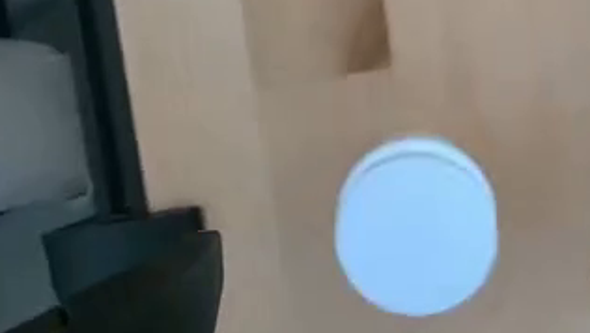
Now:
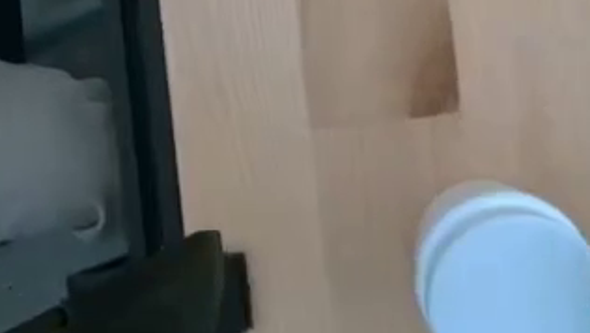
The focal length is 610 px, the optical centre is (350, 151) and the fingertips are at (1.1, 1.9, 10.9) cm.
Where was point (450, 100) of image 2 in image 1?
[383, 56]
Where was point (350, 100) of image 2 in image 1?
[290, 60]
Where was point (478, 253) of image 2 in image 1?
[382, 192]
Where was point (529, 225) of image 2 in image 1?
[429, 167]
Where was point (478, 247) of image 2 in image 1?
[382, 187]
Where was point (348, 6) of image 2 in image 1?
out of view
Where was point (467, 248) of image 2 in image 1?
[370, 188]
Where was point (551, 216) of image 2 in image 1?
[453, 159]
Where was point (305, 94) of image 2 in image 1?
[249, 57]
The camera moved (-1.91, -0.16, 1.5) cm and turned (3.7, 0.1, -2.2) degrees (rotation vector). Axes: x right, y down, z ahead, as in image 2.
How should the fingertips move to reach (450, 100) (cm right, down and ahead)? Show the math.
Same point in image 1: (383, 56)
Lens distortion: small
With the camera's turn undone = (383, 56) rotated by (-3.7, -0.1, 2.2) degrees = (385, 97)
Disparity in x = 385 - 450 = -65 px
Pixels from centre = 385 - 350 = 35 px
Depth = (focal length * move right - pixels from centre * move ahead) / disparity = (610 * (-1.91) - 35 * 1.5) / (-65) = (-1165.1 - 52.5) / (-65) = -1217.6 / (-65) = 18.7 cm
Right of the camera = (x - centre x) * depth / focal length = (450 - 350) * 18.7 / 610 = 3.1 cm
Down from the camera = (y - centre y) * depth / focal length = (100 - 151) * 18.7 / 610 = -1.6 cm
From the fingertips = (right, down, depth) - fingertips = (3.1, -1.6, 18.7) - (1.1, 1.9, 10.9) = (2.0, -3.5, 7.8) cm
Would closing now pinch that exact spot? no
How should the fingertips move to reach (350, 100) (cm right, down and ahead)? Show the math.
Same point in image 1: (290, 60)
Lens distortion: small
With the camera's turn undone = (290, 60) rotated by (-3.7, -0.1, 2.2) degrees = (292, 98)
Disparity in x = 292 - 350 = -58 px
Pixels from centre = 292 - 350 = -58 px
Depth = (focal length * move right - pixels from centre * move ahead) / disparity = (610 * (-1.91) - (-58) * 1.5) / (-58) = (-1165.1 - (-87)) / (-58) = -1078.1 / (-58) = 18.6 cm
Right of the camera = (x - centre x) * depth / focal length = (350 - 350) * 18.6 / 610 = 0.0 cm
Down from the camera = (y - centre y) * depth / focal length = (100 - 151) * 18.6 / 610 = -1.6 cm
From the fingertips = (right, down, depth) - fingertips = (0.0, -1.6, 18.6) - (1.1, 1.9, 10.9) = (-1.1, -3.5, 7.7) cm
Would closing now pinch that exact spot? no
